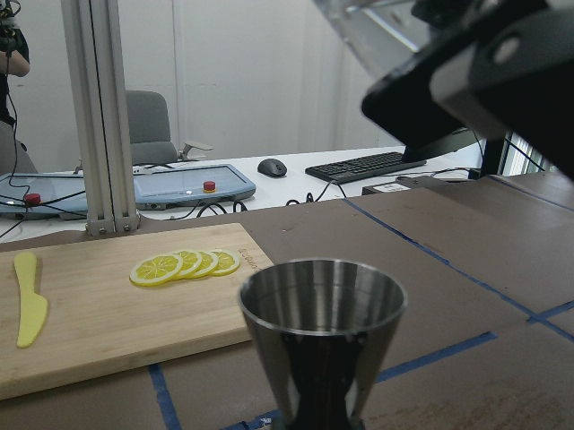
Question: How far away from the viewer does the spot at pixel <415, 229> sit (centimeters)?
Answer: 66.8 cm

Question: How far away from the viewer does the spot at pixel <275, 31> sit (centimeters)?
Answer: 256.2 cm

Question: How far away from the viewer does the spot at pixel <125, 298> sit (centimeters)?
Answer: 42.3 cm

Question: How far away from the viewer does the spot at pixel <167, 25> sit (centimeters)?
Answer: 226.8 cm

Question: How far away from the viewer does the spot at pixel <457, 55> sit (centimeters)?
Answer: 8.6 cm

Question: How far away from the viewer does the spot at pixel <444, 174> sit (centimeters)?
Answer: 131.6 cm

